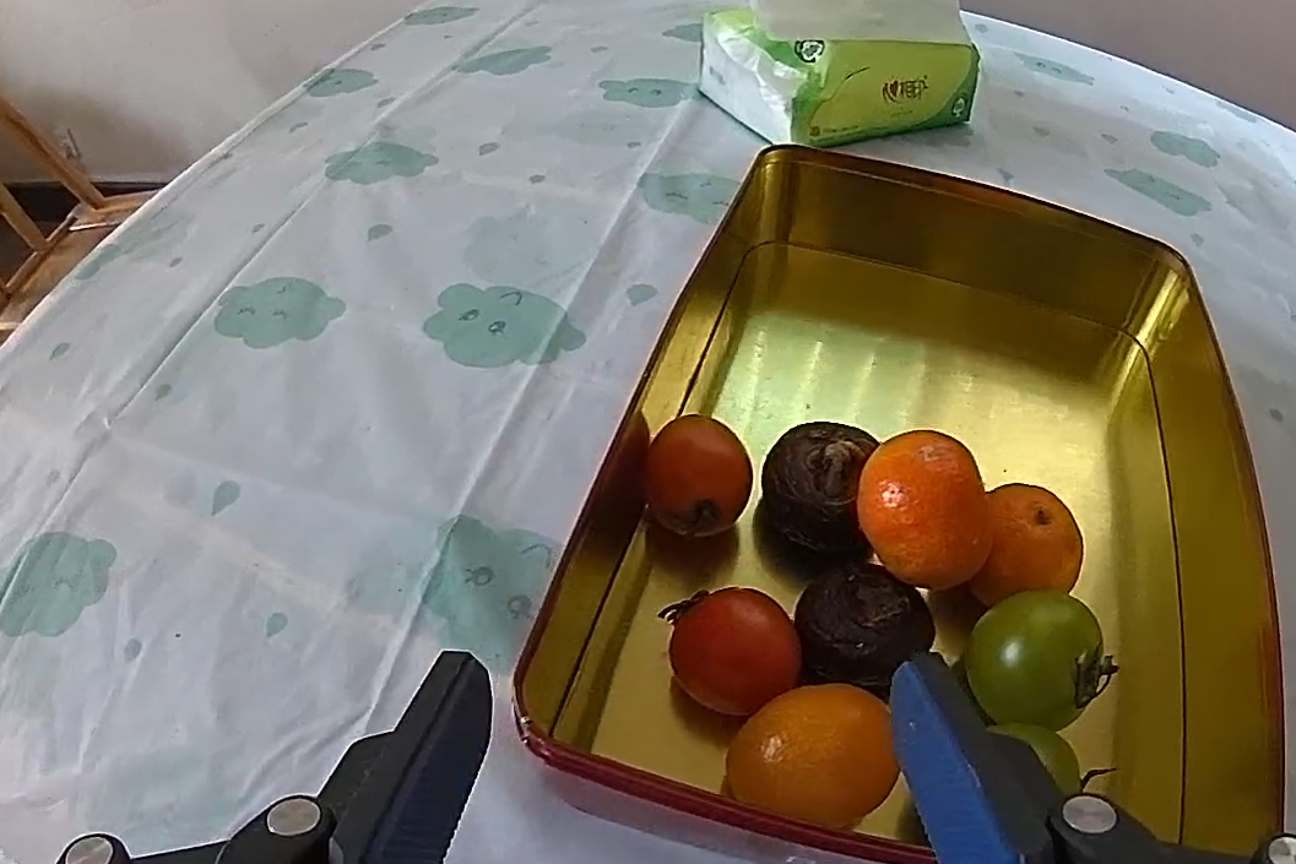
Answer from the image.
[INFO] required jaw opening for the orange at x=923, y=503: 1.2in.
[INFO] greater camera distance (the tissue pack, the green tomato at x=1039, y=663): The tissue pack.
